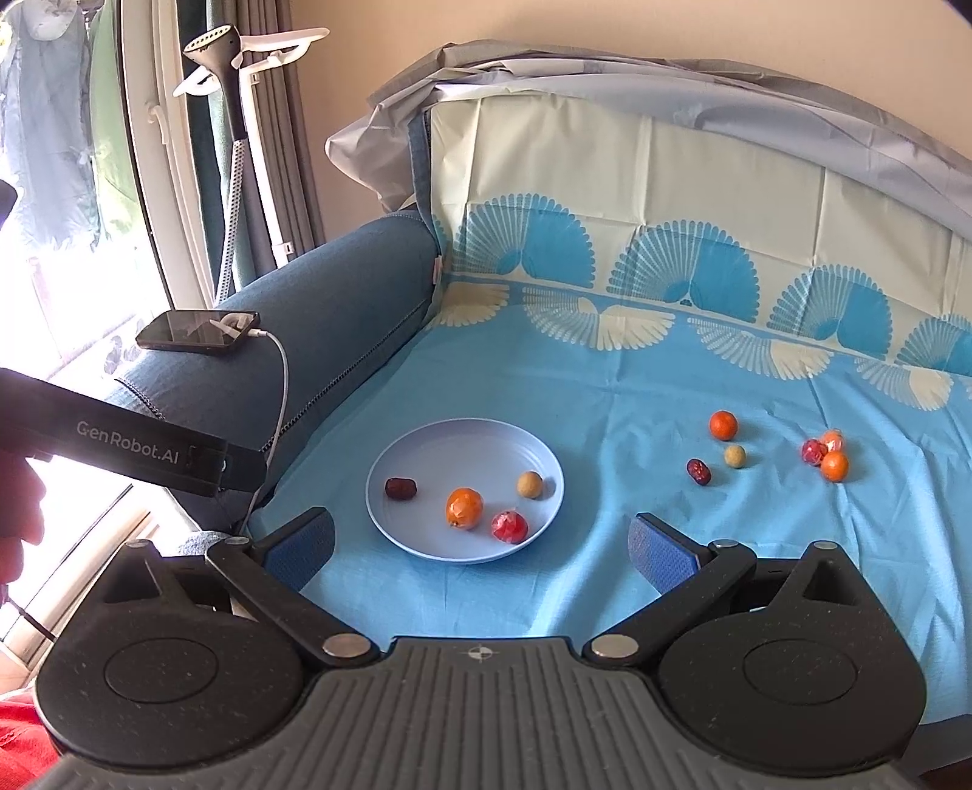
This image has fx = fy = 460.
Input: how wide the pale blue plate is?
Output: roughly 19.7 centimetres
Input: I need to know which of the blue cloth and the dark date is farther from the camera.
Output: the dark date
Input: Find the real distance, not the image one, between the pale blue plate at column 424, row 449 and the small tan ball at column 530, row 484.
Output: roughly 13.0 centimetres
